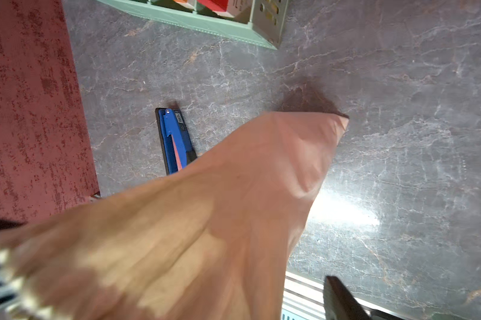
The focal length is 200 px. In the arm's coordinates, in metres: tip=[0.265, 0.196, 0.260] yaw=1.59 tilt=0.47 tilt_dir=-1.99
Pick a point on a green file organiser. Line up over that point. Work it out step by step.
Green file organiser: pixel (199, 21)
Spot straight below the gripper: (284, 258)
Error right in the picture: about -0.178 m
Error up in the picture: about 0.186 m
Picture right, in the arm's axes = (cos(yaw), sin(yaw)) = (cos(1.59), sin(1.59)) = (-0.019, 1.000)
Picture up, in the arm's axes = (-sin(yaw), cos(yaw)) = (-1.000, -0.019)
Move = error right * picture right + error up * picture up = -0.178 * (-0.019, 1.000) + 0.186 * (-1.000, -0.019) = (-0.183, -0.182) m
New position = tip + move = (0.265, 0.196) + (-0.183, -0.182) = (0.082, 0.014) m
Length of the move = sqrt((-0.183)^2 + (-0.182)^2) = 0.258 m
Already lined up (within 0.02 m)? 0.258 >= 0.02, so no
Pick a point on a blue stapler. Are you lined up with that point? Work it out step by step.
Blue stapler: pixel (174, 139)
Spot straight below the gripper: (284, 258)
Error right in the picture: about -0.303 m
Error up in the picture: about 0.031 m
Picture right, in the arm's axes = (cos(yaw), sin(yaw)) = (cos(1.59), sin(1.59)) = (-0.019, 1.000)
Picture up, in the arm's axes = (-sin(yaw), cos(yaw)) = (-1.000, -0.019)
Move = error right * picture right + error up * picture up = -0.303 * (-0.019, 1.000) + 0.031 * (-1.000, -0.019) = (-0.025, -0.304) m
New position = tip + move = (0.265, 0.196) + (-0.025, -0.304) = (0.240, -0.108) m
Length of the move = sqrt((-0.025)^2 + (-0.304)^2) = 0.305 m
Lined up (within 0.02 m)? 0.305 >= 0.02, so no
